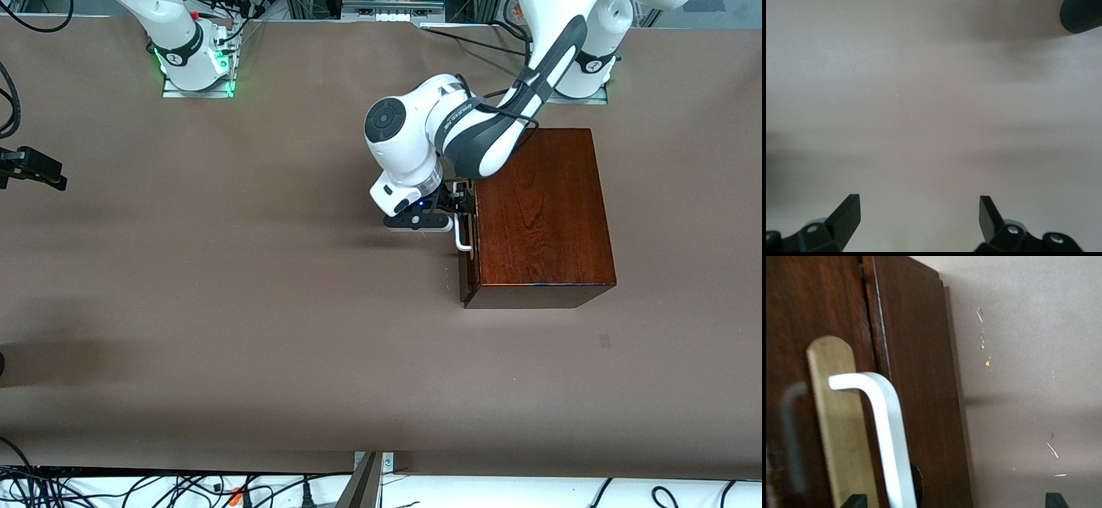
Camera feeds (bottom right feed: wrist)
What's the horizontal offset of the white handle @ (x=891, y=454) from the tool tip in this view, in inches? About 1.2 in to the left, I think.
